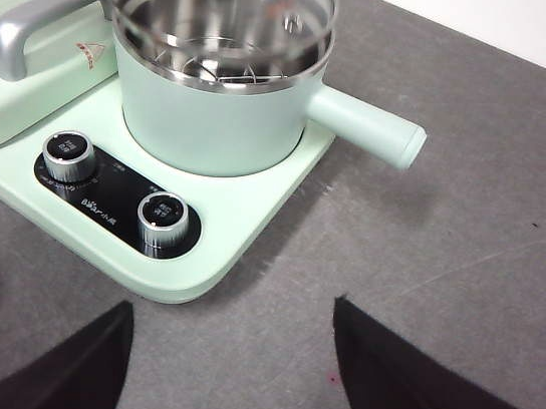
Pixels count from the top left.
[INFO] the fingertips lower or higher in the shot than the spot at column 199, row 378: Higher
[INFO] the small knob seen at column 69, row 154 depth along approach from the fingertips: 199 mm
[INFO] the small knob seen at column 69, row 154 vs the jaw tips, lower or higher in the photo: Higher
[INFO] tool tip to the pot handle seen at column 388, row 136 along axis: 192 mm
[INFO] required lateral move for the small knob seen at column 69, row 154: Left
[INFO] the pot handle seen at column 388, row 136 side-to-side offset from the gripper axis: 103 mm right
